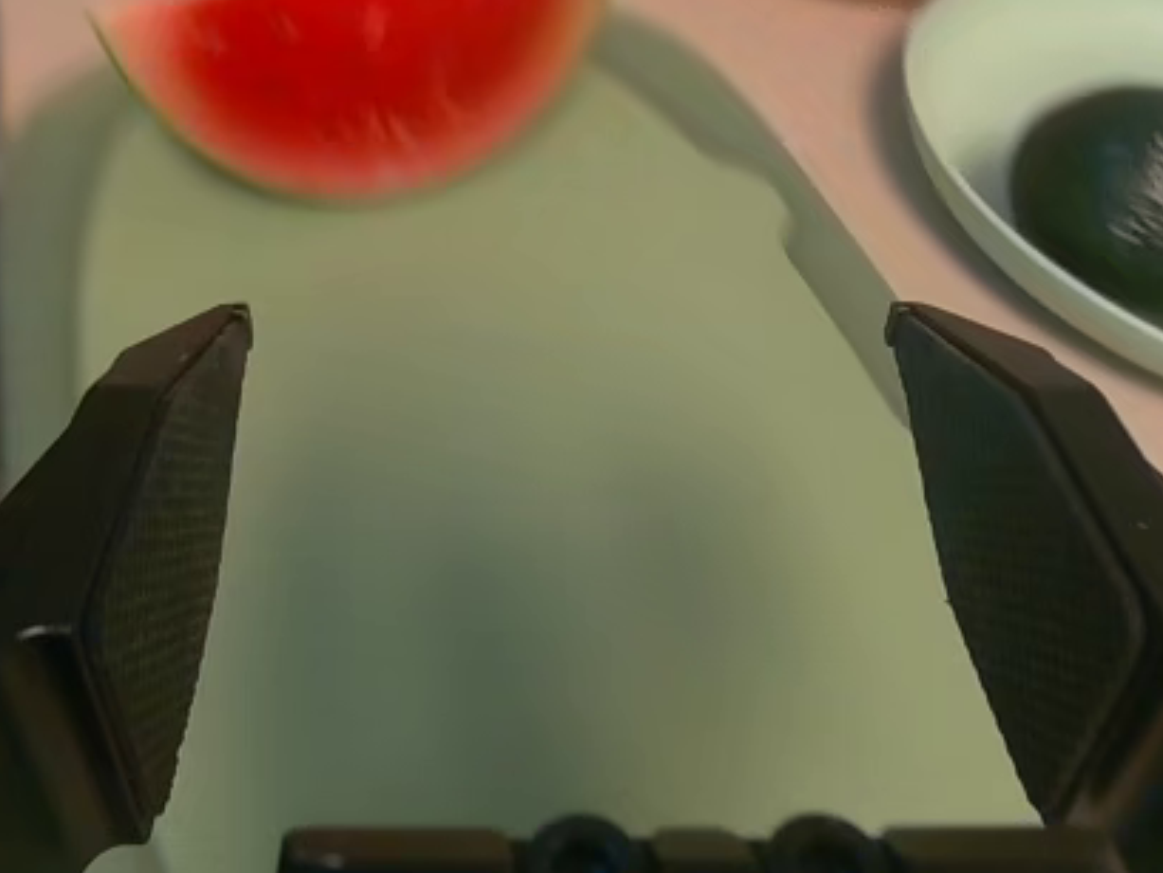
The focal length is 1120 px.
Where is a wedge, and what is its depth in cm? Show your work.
Pixel: (368, 52)
Edges: (164, 118), (590, 31)
Size in the image = sqrt((590 - 164)^2 + (118 - 31)^2) = 435 px
Physical size ≈ 11.3 cm
Depth = focal length * physical size / size in the image = 1120 * 11.3 / 435 = 29.1 cm
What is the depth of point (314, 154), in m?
0.28
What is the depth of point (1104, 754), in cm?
8.3
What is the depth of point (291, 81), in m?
0.28
